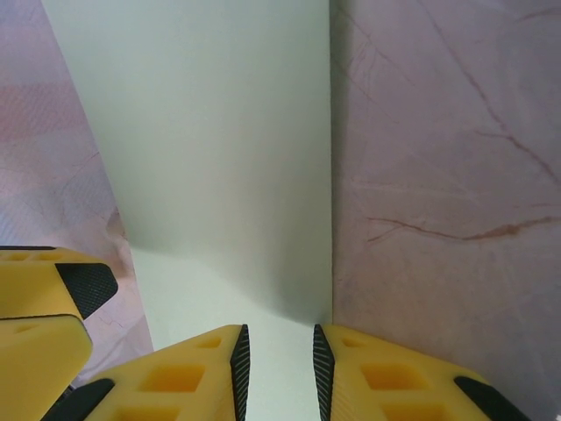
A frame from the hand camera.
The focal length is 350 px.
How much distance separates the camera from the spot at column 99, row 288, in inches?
I'd say 6 inches.
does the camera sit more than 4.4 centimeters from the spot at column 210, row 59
Yes
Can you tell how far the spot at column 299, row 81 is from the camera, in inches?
Maybe 3 inches.
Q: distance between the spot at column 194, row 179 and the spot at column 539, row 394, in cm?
About 9 centimeters.
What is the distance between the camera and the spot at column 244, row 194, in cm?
I'd estimate 9 centimeters.
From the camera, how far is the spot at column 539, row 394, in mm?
Roughly 62 millimeters.
